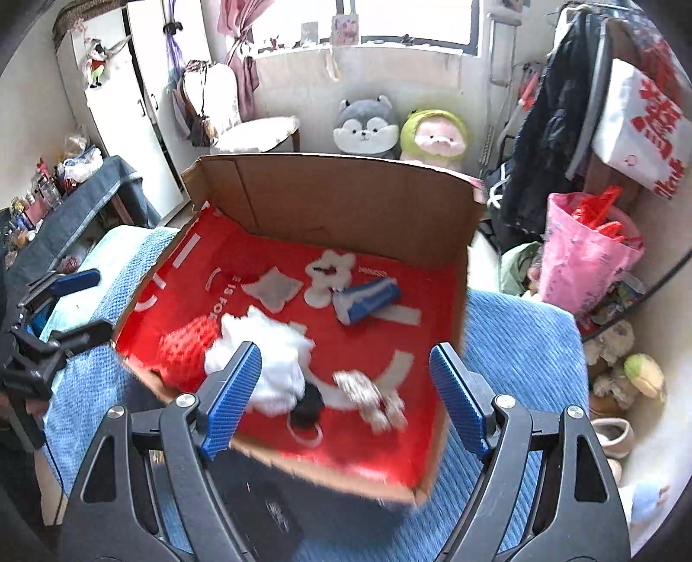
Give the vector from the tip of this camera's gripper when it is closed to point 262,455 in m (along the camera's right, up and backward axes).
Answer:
(-0.068, -0.112, -0.047)

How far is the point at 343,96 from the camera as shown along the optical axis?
145.2 centimetres

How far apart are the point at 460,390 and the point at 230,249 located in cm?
36.5

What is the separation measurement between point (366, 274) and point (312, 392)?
16.5 centimetres

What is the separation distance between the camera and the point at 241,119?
5.475 feet

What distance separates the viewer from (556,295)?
23.58 inches

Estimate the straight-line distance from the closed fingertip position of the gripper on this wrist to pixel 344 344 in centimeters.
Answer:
15.5

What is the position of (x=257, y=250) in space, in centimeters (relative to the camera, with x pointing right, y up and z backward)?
(-12.6, 3.7, -37.3)

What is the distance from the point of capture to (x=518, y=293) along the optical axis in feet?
2.918

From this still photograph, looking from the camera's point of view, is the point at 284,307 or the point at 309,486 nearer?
the point at 309,486

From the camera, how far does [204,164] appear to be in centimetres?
31.1

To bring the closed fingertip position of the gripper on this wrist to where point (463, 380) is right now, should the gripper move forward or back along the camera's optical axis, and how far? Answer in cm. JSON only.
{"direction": "back", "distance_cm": 4.7}

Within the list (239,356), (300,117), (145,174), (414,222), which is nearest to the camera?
(239,356)

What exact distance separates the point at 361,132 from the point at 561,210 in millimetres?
1226

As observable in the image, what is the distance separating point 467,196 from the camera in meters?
0.227

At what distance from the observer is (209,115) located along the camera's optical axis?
4.436ft

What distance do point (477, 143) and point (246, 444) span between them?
1.778 metres

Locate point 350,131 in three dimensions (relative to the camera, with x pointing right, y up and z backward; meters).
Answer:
(0.037, 0.878, -1.458)

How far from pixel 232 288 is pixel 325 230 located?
5.69 inches

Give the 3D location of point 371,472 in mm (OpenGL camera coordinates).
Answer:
(24, -174, -190)

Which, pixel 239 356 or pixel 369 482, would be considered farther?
pixel 369 482

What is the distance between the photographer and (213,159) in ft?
0.988

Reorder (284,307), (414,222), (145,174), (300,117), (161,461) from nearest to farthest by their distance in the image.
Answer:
(161,461), (414,222), (284,307), (145,174), (300,117)

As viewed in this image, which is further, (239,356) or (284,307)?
(284,307)

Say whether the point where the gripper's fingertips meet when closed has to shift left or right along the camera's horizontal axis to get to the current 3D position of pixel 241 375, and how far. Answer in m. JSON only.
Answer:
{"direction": "left", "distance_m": 0.040}

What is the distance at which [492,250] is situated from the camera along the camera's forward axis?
126.4 cm

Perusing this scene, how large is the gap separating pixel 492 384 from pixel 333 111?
1813 millimetres
